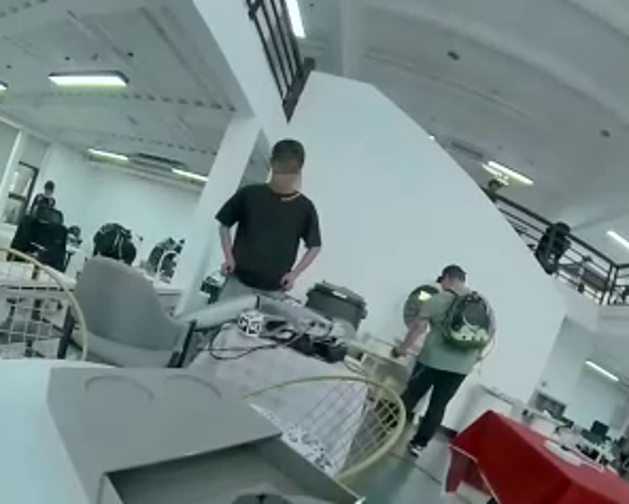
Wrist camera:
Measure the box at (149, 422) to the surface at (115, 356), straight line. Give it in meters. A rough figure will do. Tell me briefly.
Approximately 0.9 m.

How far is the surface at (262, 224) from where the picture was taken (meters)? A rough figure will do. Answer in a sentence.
It's about 2.0 m away.

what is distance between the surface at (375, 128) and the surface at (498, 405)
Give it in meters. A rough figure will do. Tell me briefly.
3.4 m or so.

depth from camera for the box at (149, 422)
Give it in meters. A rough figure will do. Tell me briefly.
Roughly 0.3 m from the viewpoint.

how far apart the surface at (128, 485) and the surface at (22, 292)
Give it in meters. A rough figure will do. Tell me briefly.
1.6 m or so.

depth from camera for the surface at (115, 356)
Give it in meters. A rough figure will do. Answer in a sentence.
I'd estimate 0.9 m.

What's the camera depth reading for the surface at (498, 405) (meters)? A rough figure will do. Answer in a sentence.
It's 3.0 m away.

